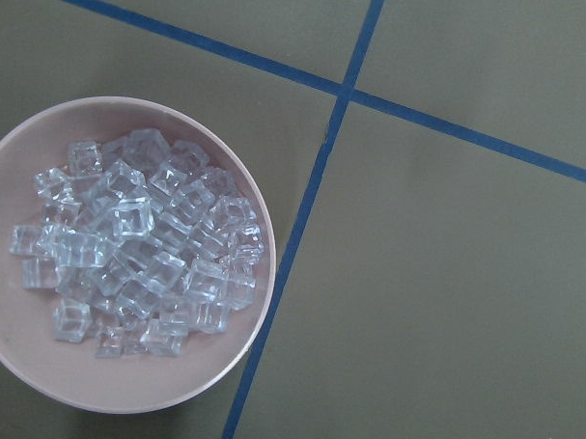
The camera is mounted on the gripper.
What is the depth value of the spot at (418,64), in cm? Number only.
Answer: 36.4
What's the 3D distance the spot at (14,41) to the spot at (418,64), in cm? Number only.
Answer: 32.9
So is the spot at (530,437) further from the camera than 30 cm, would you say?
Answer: yes
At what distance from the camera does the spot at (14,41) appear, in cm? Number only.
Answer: 36.0
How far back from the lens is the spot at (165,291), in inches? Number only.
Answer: 12.7
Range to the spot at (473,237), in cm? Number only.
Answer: 37.8
